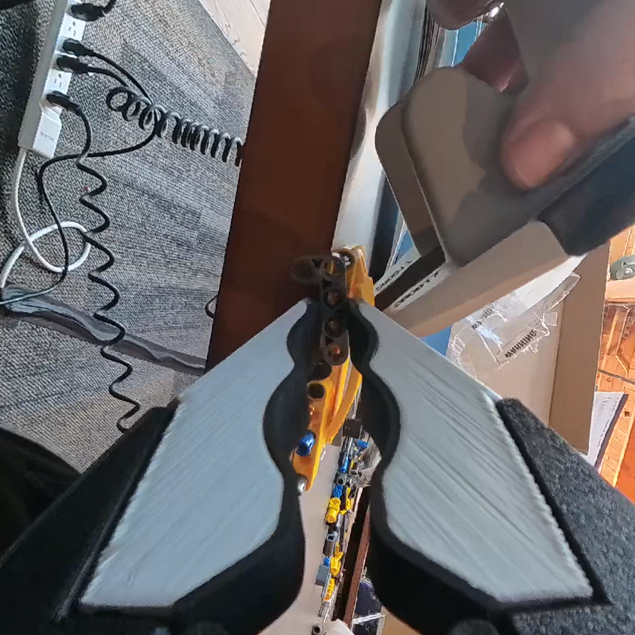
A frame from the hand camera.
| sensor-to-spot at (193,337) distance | 1722 millimeters. |
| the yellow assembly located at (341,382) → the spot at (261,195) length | 61 millimeters. |
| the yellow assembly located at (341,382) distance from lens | 159 millimeters. |
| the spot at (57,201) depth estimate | 1030 millimeters. |
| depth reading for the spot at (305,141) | 155 millimeters. |
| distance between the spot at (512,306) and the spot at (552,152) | 285 millimeters. |
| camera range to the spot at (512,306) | 395 millimeters. |
